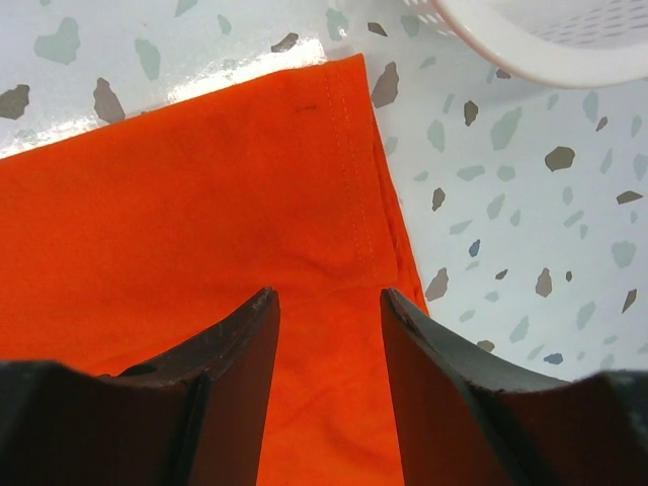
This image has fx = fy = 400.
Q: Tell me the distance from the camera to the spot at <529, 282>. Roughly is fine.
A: About 26 cm.
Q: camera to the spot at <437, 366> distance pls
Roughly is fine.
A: About 8 cm.
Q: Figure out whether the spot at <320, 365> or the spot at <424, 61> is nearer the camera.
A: The spot at <424, 61>.
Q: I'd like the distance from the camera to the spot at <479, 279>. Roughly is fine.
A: About 25 cm.
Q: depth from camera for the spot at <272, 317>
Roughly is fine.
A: About 14 cm.
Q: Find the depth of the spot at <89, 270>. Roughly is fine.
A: About 20 cm.
